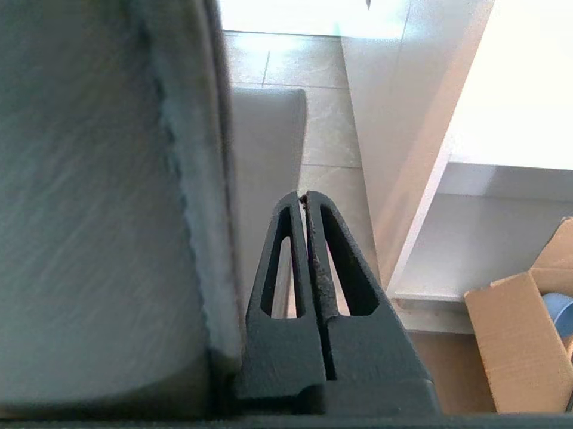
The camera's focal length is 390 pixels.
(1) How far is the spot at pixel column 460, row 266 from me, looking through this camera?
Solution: Close to 85.7 centimetres.
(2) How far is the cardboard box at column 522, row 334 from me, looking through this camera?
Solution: Close to 67.1 centimetres.
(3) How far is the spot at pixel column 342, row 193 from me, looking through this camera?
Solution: Close to 119.9 centimetres.
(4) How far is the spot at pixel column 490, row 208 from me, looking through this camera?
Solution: Close to 102.2 centimetres.
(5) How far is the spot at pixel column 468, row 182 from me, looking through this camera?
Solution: Close to 104.2 centimetres.
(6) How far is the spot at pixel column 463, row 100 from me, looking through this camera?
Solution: Close to 57.3 centimetres.
